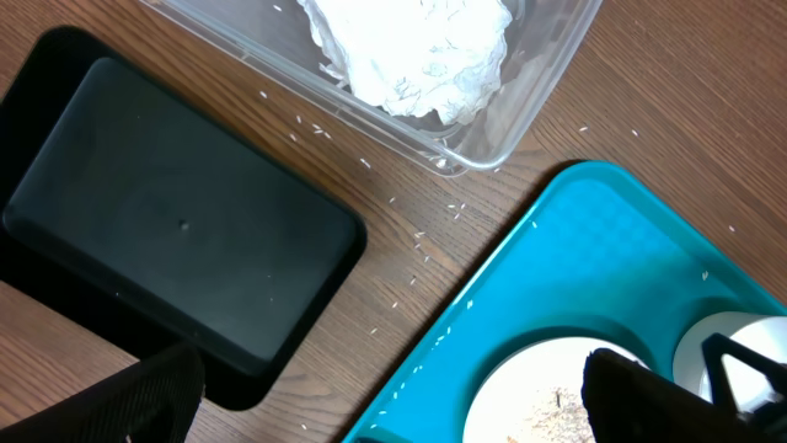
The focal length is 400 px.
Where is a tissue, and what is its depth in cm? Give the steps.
Location: (413, 51)
Edges: (331, 62), (501, 62)
Size in pixels = 501 - 331 = 170 px
Physical size ≈ 13.4 cm
Depth = focal length · physical size / size in pixels = 400 · 13.4 / 170 = 31.5 cm
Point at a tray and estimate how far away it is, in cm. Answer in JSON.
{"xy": [597, 266], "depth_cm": 35.3}
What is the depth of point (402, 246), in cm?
34.5
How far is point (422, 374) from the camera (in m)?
0.355
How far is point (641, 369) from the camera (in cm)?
7.9
